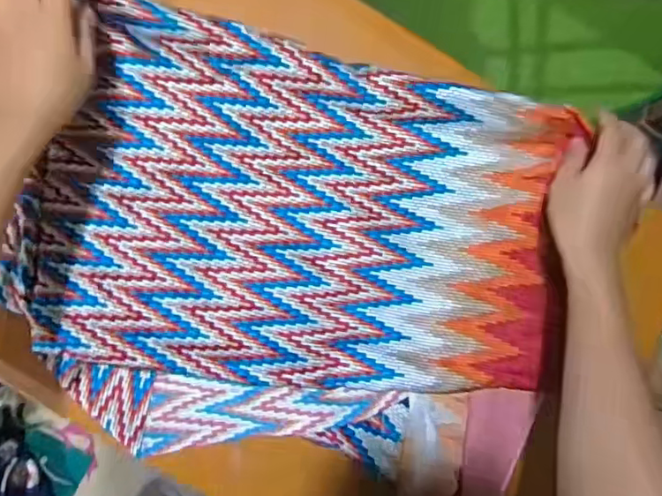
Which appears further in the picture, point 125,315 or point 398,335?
point 398,335

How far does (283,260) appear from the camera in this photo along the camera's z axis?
21.29 inches

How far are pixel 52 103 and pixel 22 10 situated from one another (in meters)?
0.065

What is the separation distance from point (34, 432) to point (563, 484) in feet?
3.651

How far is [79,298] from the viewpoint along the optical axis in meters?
0.494

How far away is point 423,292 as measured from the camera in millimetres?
568

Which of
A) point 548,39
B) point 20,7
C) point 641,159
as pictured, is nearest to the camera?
point 20,7

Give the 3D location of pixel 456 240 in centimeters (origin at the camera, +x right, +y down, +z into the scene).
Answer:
(12.4, -0.6, 57.2)

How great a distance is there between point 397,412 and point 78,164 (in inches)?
14.74

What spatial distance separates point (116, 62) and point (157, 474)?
1014 mm

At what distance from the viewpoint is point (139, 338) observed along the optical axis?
0.500 meters

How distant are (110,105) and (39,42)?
0.133 meters

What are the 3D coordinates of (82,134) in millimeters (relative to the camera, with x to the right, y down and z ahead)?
(-224, -101, 513)

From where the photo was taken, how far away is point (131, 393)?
517mm

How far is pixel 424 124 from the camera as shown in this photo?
552 millimetres

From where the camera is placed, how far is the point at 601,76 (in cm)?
106.6

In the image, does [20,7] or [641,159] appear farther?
[641,159]

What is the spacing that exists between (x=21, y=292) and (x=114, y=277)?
7.7cm

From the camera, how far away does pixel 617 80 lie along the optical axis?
3.449ft

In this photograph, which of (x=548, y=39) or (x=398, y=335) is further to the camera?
(x=548, y=39)

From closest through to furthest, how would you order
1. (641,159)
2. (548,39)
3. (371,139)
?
(641,159) → (371,139) → (548,39)

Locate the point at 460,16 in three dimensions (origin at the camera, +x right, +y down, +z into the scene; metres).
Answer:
(0.237, -0.427, 1.083)

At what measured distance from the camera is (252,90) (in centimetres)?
52.7
